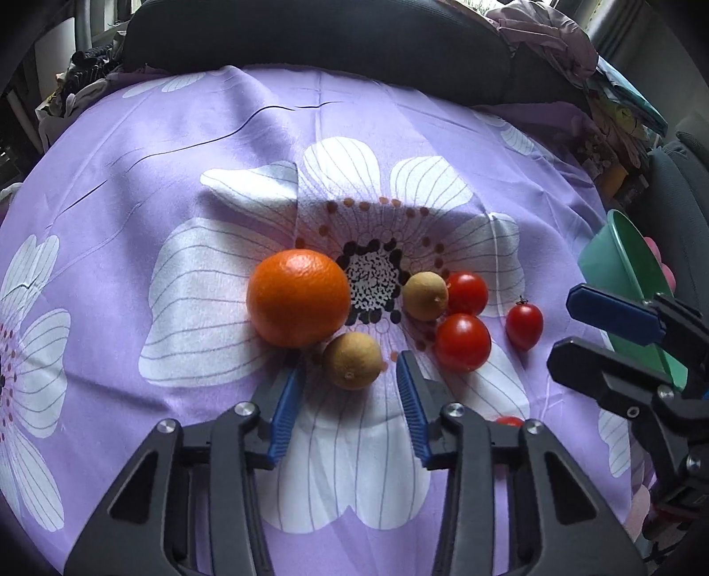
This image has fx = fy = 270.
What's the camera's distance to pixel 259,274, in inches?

4.1

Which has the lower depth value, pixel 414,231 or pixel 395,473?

pixel 395,473

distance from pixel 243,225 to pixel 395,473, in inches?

5.6

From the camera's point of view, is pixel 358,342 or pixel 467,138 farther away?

pixel 467,138

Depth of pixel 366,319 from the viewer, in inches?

5.7

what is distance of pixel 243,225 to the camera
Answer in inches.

5.0

